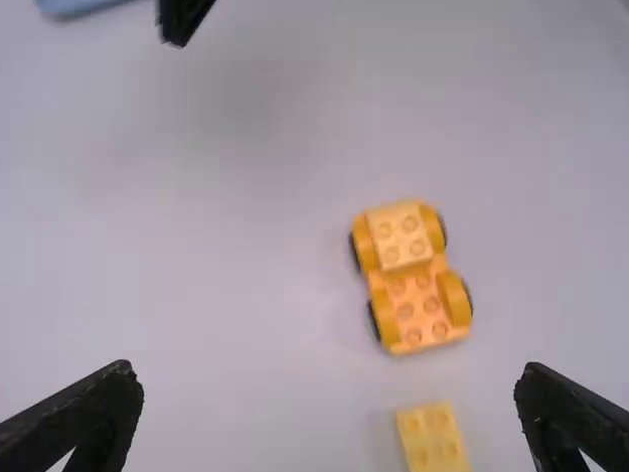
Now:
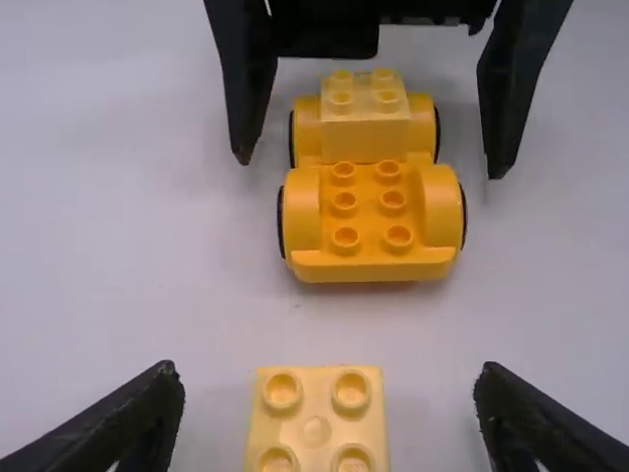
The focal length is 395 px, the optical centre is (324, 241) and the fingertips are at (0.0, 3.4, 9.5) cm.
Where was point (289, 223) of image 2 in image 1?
[384, 330]
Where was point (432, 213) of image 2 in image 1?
[454, 309]
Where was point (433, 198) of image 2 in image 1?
[453, 301]
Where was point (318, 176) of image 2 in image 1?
[387, 292]
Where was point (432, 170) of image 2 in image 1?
[449, 282]
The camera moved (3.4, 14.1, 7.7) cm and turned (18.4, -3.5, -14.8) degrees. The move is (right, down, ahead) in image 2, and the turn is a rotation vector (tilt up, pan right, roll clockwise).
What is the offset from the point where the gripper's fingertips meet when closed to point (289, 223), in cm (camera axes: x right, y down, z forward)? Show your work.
Match in image 1: (384, 330)
Lens distortion: small
Without the rotation = (384, 330) rotated by (-18.4, 3.5, 14.8) degrees = (373, 498)
Parallax in y = 498 - 223 = 275 px
Pixels from centre = 498 - 241 = 257 px
Depth = (focal length · move down - pixels from centre · move ahead) / parallax = (395 · 14.1 - 257 · 7.7) / 275 = (5569.5 - 1978.9) / 275 = 3590.6 / 275 = 13.1 cm
Right of the camera = (x - centre x) · depth / focal length = (289 - 324) · 13.1 / 395 = -1.2 cm
Down from the camera = (y - centre y) · depth / focal length = (223 - 241) · 13.1 / 395 = -0.6 cm
From the fingertips = (right, down, depth) - fingertips = (-1.2, -0.6, 13.1) - (0.0, 3.4, 9.5) = (-1.2, -4.0, 3.6) cm
Is that point where the fingertips would close? no
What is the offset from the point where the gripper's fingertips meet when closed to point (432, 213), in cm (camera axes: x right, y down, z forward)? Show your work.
Match in image 1: (454, 309)
Lens distortion: small
Without the rotation = (454, 309) rotated by (-18.4, 3.5, 14.8) degrees = (457, 496)
Parallax in y = 496 - 213 = 283 px
Pixels from centre = 496 - 241 = 255 px
Depth = (focal length · move down - pixels from centre · move ahead) / parallax = (395 · 14.1 - 255 · 7.7) / 283 = (5569.5 - 1963.5) / 283 = 3606 / 283 = 12.7 cm
Right of the camera = (x - centre x) · depth / focal length = (432 - 324) · 12.7 / 395 = 3.5 cm
Down from the camera = (y - centre y) · depth / focal length = (213 - 241) · 12.7 / 395 = -0.9 cm
From the fingertips = (right, down, depth) - fingertips = (3.5, -0.9, 12.7) - (0.0, 3.4, 9.5) = (3.5, -4.3, 3.2) cm
Is that point where the fingertips would close? no
